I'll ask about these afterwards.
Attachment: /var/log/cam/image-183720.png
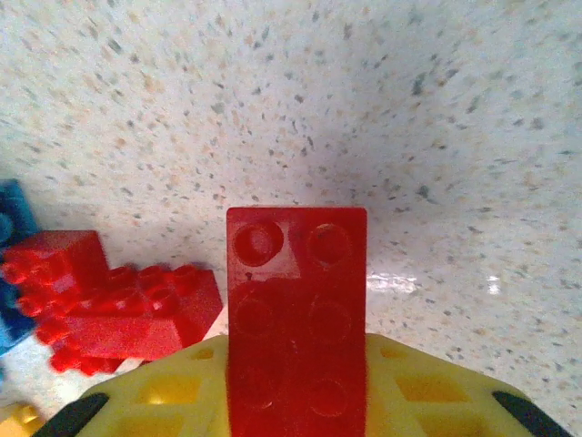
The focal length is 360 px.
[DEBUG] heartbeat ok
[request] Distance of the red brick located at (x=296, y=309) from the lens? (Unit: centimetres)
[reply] Around 7.7 cm
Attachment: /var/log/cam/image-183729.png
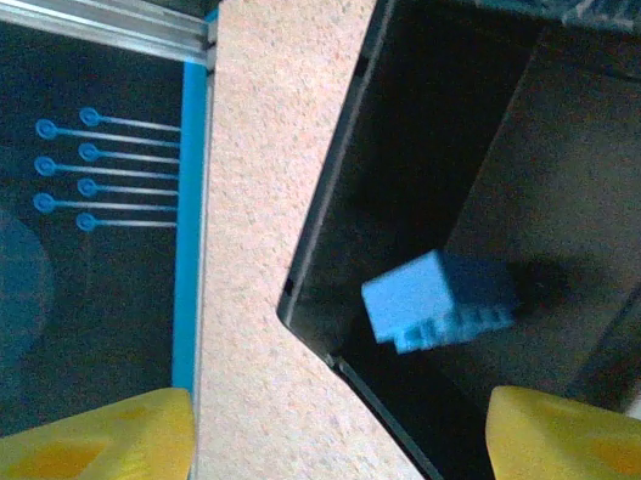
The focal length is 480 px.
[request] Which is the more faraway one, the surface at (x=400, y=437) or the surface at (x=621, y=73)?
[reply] The surface at (x=400, y=437)
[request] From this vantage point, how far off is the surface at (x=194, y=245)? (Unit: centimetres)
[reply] Around 57.3 cm
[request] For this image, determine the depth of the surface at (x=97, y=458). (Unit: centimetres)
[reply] Around 6.6 cm
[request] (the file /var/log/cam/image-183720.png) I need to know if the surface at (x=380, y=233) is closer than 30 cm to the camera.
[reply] Yes
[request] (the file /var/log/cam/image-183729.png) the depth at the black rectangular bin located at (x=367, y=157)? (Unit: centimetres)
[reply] Around 17.2 cm
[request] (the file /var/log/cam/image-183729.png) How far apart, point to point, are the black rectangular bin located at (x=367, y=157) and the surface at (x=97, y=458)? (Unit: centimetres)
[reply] Around 13.1 cm
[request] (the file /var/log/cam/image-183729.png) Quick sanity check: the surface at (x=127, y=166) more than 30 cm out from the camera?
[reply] Yes
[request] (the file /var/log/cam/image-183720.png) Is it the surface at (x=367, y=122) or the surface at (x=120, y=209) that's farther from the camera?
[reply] The surface at (x=120, y=209)
